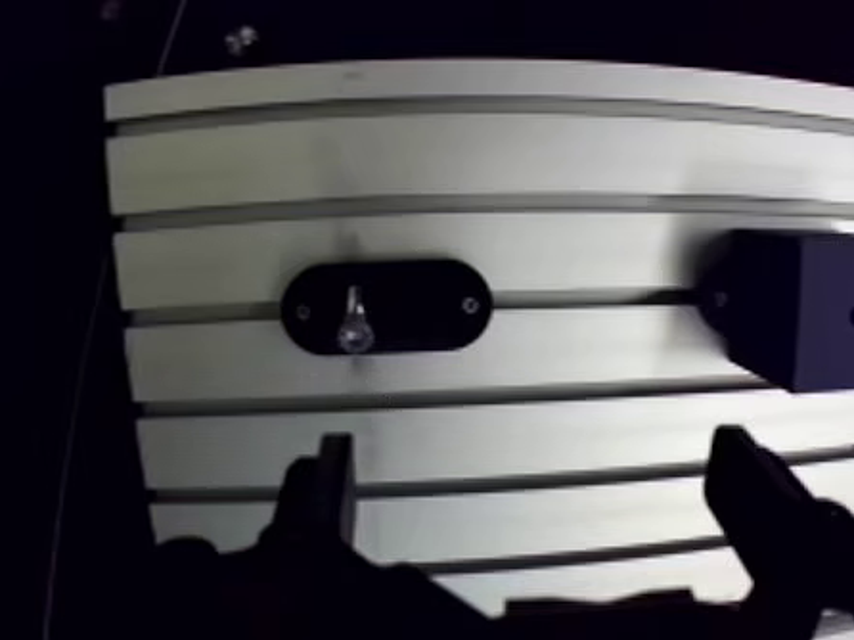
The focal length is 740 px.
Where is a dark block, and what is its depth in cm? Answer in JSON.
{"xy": [807, 315], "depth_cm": 30.8}
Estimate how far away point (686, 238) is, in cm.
37.0
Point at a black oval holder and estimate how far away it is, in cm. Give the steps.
Location: (431, 307)
Edge pixels: (280, 310), (492, 303)
Size in the image = sqrt((492 - 280)**2 + (310 - 303)**2) = 212 px
Actual size ~ 10.5 cm
Distance = focal length * actual size / size in the image = 740 * 10.5 / 212 = 36.7 cm
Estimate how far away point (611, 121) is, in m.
0.354
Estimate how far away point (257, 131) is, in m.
0.349
